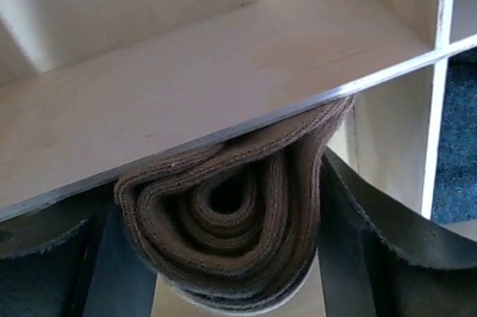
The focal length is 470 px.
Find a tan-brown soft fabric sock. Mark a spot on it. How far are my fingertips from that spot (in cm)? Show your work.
Where the fingertips would meet: at (240, 152), depth ≈ 14.9 cm
Tan-brown soft fabric sock: at (222, 216), depth ≈ 10.3 cm
Forward = object depth − fingertip depth = 10.3 − 14.9 = -4.6 cm
Right of the fingertips ≈ -0.2 cm
Down from the fingertips ≈ 0.9 cm
Straight-line distance = √(forward² + right² + down²) = √((-4.6)² + (-0.2)² + 0.9²) = 4.7 cm
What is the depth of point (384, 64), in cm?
10.4
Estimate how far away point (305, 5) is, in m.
0.127
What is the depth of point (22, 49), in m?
0.119
